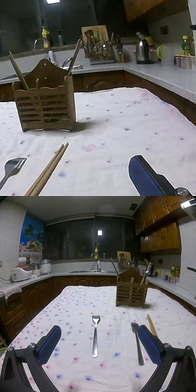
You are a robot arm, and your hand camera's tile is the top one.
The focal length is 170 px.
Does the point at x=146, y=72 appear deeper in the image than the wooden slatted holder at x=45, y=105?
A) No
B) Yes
B) Yes
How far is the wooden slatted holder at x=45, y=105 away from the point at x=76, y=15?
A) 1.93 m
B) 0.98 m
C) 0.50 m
A) 1.93 m
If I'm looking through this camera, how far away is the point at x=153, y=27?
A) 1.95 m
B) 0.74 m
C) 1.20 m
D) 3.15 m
A) 1.95 m
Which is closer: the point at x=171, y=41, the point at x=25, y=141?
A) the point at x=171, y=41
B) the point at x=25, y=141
B) the point at x=25, y=141
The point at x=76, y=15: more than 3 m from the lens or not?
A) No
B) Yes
A) No
